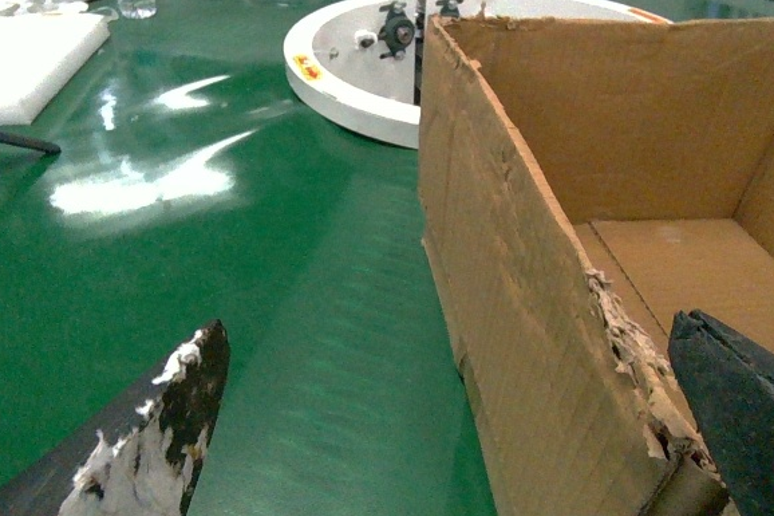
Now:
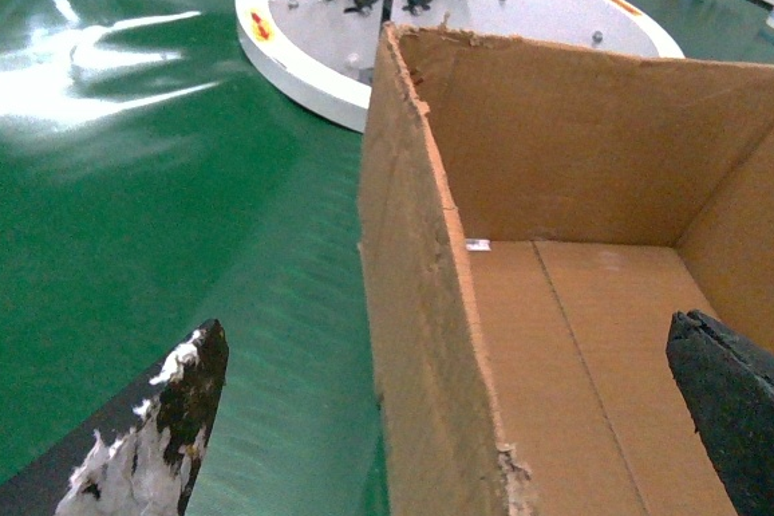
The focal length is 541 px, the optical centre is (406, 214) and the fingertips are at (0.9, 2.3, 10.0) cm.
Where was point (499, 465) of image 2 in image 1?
[590, 288]
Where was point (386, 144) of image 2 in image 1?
[443, 116]
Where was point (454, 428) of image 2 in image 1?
[544, 304]
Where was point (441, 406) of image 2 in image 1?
[527, 300]
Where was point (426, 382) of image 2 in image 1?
[509, 293]
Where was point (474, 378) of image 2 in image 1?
[557, 236]
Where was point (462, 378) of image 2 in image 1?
[545, 249]
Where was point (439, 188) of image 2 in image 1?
[500, 115]
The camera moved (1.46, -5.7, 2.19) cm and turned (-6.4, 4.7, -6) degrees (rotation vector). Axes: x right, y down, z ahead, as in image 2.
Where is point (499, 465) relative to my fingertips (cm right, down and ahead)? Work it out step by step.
Match in image 1: (590, 288)
Lens distortion: small
With the camera's turn undone = (590, 288) rotated by (6.4, -4.7, 6) degrees = (535, 242)
Parallax in y = 242 - 465 = -223 px
Pixels from centre = 242 - 214 = 28 px
Depth = (focal length * move down - pixels from centre * move ahead) / parallax = (541 * (-5.7) - 28 * 2.19) / (-223) = (-3083.7 - 61.32) / (-223) = -3145.02 / (-223) = 14.1 cm
Right of the camera = (x - centre x) * depth / focal length = (499 - 406) * 14.1 / 541 = 2.4 cm
Down from the camera = (y - centre y) * depth / focal length = (465 - 214) * 14.1 / 541 = 6.5 cm
Offset = (right, down, depth) - fingertips = (2.4, 6.5, 14.1) - (0.9, 2.3, 10.0) = (1.5, 4.2, 4.1) cm
Between the fingers? no
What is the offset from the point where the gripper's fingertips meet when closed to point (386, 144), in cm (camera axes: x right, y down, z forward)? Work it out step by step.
Match in image 1: (443, 116)
Lens distortion: small
With the camera's turn undone = (443, 116) rotated by (6.4, -4.7, 6) degrees = (412, 55)
Parallax in y = 55 - 144 = -89 px
Pixels from centre = 55 - 214 = -159 px
Depth = (focal length * move down - pixels from centre * move ahead) / parallax = (541 * (-5.7) - (-159) * 2.19) / (-89) = (-3083.7 - (-348.21)) / (-89) = -2735.49 / (-89) = 30.7 cm
Right of the camera = (x - centre x) * depth / focal length = (386 - 406) * 30.7 / 541 = -1.1 cm
Down from the camera = (y - centre y) * depth / focal length = (144 - 214) * 30.7 / 541 = -4.0 cm
Offset = (right, down, depth) - fingertips = (-1.1, -4.0, 30.7) - (0.9, 2.3, 10.0) = (-2.0, -6.3, 20.7) cm
Between the fingers? no
